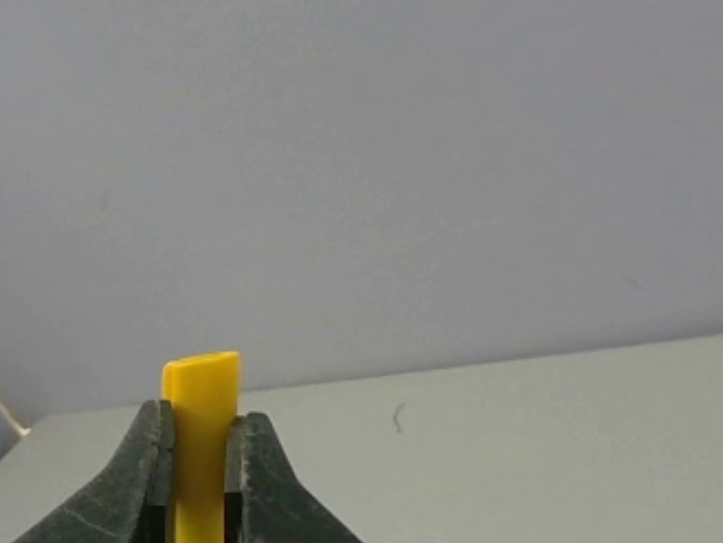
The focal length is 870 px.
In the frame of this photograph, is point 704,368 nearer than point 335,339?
Yes

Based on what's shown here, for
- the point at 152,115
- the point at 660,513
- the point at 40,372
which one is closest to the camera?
the point at 660,513

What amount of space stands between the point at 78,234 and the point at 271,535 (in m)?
0.699

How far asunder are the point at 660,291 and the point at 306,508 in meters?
0.524

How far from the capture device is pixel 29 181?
0.726 metres

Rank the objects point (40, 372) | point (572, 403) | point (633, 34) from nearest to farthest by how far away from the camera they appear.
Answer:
point (633, 34), point (572, 403), point (40, 372)

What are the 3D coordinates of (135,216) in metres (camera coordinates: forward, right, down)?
(0.705, -0.188, -0.046)

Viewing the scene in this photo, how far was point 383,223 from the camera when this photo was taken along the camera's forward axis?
2.053 ft

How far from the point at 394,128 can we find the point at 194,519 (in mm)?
508

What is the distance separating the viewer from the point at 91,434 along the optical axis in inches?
32.57

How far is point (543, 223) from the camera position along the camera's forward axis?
22.99 inches

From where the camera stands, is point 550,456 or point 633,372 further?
point 633,372

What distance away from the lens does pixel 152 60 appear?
617mm

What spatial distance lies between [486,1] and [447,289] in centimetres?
20.6

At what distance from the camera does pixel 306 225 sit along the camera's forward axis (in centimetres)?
65.0

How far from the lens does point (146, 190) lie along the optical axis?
0.685 metres

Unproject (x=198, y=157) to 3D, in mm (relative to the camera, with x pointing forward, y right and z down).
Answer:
(650, -124, -86)

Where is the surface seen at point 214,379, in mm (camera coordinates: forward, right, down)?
(138, -24, 18)

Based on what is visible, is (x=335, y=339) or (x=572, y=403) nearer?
(x=572, y=403)

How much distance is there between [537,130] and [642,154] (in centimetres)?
6.2

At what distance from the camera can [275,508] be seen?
9.5 cm

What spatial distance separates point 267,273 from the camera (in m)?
0.689

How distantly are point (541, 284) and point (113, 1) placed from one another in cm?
35.7
